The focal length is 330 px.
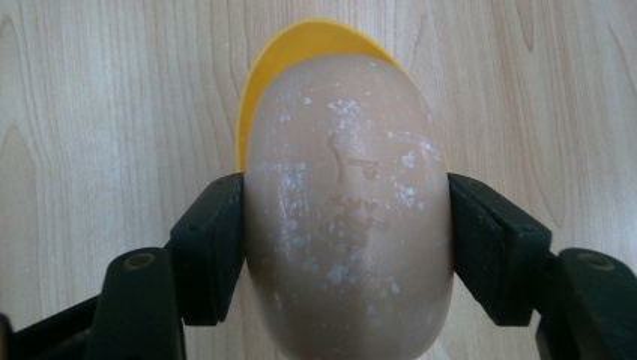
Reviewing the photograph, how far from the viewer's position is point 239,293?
0.552ft

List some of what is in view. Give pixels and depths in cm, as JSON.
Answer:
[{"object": "egg", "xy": [349, 209], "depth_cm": 7.2}]

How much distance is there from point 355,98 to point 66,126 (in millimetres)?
168

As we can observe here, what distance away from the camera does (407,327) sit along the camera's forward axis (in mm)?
74

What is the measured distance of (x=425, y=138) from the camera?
8.5 centimetres

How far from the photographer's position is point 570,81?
0.176 meters

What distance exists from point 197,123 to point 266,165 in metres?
0.107

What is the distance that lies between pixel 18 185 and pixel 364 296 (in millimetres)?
195

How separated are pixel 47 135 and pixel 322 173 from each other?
0.573 ft

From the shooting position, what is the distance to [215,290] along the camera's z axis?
0.069 metres

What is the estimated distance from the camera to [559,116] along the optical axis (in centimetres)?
17.5

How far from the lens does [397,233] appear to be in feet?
0.242

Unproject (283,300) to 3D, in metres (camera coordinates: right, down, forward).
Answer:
(-0.008, 0.028, 0.076)

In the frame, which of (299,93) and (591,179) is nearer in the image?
(299,93)

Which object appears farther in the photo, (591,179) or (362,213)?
(591,179)

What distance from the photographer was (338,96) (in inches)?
3.25

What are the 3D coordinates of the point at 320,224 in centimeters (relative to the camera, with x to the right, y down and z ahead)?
(0.1, 1.0, 7.3)
